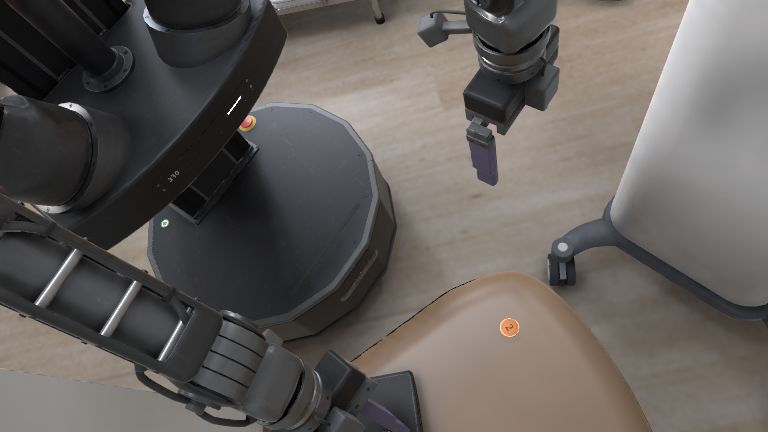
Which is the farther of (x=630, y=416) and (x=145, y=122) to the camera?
(x=145, y=122)

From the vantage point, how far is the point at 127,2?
0.875 m

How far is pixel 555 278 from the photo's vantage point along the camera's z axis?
1171 millimetres

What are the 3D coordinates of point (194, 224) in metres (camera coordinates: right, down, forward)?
(-0.453, 0.020, 1.229)

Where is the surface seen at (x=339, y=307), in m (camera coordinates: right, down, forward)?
(-0.102, 0.210, 1.179)

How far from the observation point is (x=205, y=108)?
73.4 centimetres

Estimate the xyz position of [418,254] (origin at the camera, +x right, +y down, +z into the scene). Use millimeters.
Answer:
(90, 100, 1339)

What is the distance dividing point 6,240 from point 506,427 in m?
0.539

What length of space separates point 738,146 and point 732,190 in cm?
9.9

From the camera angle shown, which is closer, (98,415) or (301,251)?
(98,415)

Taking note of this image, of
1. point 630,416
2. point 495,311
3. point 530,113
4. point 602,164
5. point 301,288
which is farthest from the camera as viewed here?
point 530,113

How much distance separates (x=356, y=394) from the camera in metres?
0.527

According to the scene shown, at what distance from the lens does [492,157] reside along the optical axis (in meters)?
0.566

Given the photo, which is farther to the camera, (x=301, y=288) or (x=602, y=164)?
(x=602, y=164)

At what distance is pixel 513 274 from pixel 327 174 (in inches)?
24.22

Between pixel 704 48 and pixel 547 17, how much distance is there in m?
0.280

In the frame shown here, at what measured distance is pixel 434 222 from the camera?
1.365 metres

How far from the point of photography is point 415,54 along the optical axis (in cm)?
161.2

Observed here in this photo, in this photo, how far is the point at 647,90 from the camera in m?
1.375

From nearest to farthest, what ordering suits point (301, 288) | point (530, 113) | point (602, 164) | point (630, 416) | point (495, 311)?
point (630, 416), point (495, 311), point (301, 288), point (602, 164), point (530, 113)

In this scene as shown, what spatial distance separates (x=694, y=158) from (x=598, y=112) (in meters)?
0.679

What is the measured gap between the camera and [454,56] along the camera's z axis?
1.573 m

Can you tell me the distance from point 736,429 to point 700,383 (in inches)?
3.93
